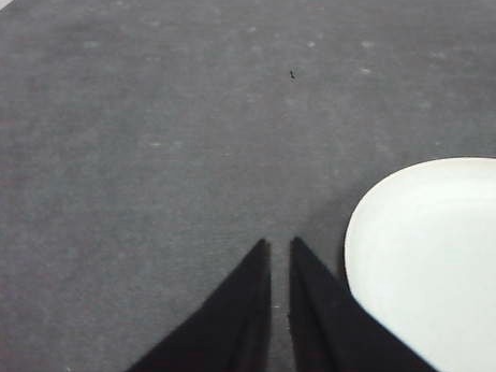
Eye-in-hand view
### For alignment with the white plate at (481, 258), would you move the gripper left or right?
Right

### Tell me whether the jaws would still fall short of the white plate once pushed 270 millimetres along their axis. (yes/no)
No

